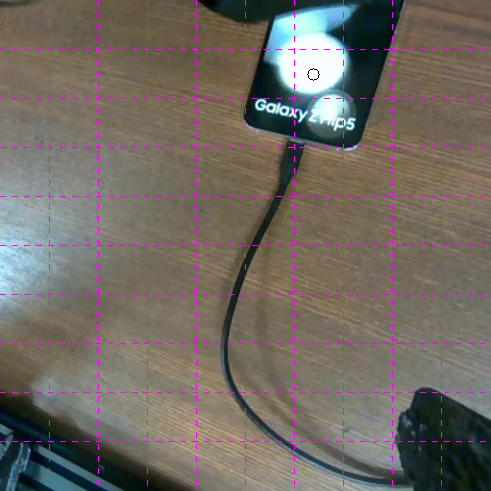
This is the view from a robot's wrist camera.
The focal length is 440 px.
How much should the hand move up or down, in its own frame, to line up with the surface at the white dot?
Offset is 2.2 inches up.
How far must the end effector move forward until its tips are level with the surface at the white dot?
8.0 inches forward.
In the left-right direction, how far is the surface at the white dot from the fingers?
Probably 2.6 inches right.
